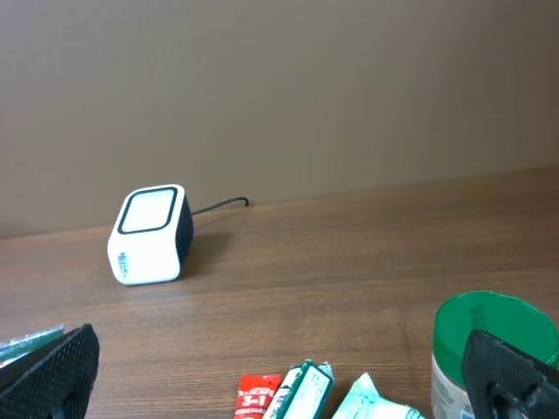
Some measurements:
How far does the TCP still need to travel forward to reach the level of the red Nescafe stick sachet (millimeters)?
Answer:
132
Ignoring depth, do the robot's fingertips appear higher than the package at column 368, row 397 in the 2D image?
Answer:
yes
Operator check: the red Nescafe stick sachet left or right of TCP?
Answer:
left
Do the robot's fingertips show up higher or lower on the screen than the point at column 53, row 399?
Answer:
higher
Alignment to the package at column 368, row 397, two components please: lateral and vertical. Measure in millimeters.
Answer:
59 to the right / 150 down
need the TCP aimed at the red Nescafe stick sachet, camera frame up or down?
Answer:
down
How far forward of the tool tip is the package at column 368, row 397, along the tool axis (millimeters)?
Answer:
107
